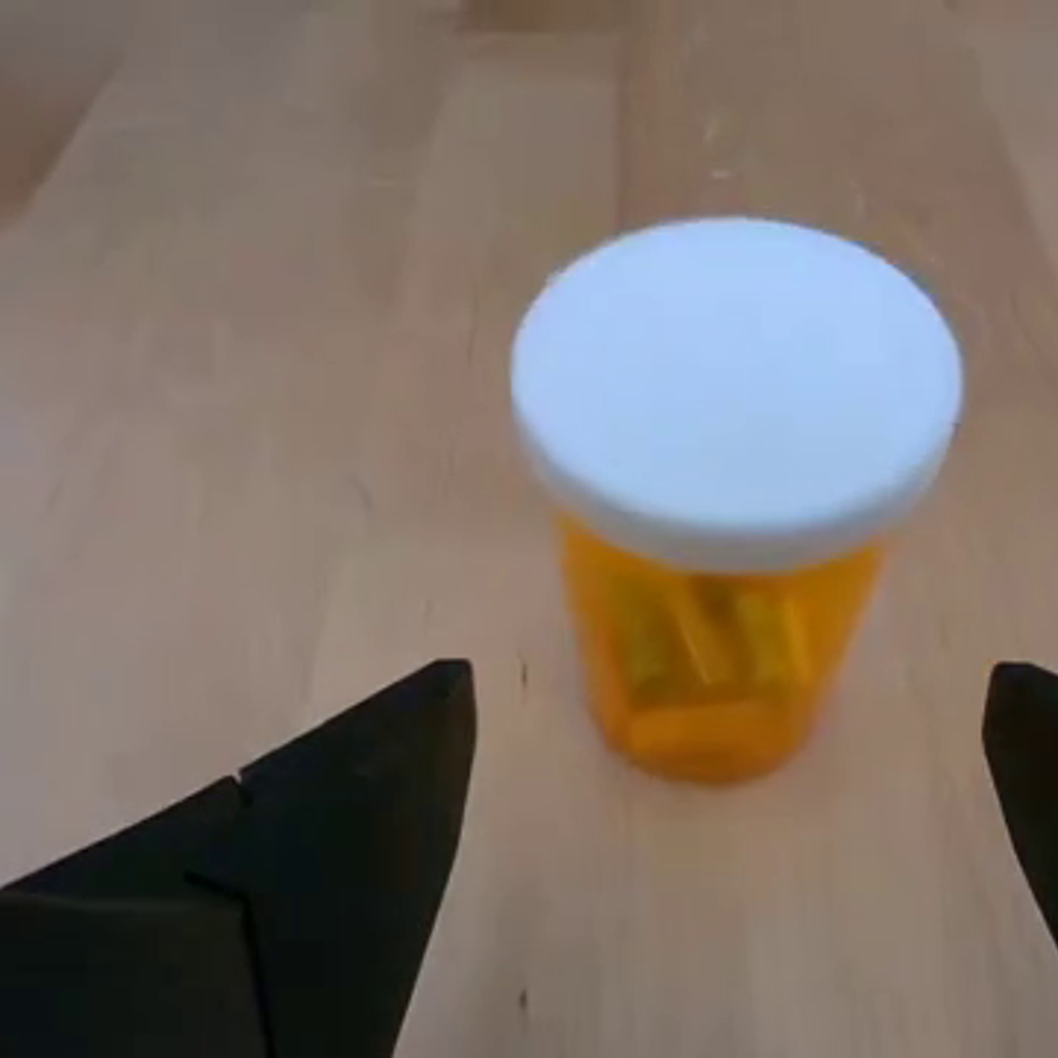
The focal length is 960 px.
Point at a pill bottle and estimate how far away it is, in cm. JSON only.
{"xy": [739, 377], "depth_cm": 9.4}
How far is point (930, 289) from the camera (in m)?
0.200
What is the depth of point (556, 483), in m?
0.092
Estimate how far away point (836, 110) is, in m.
0.241
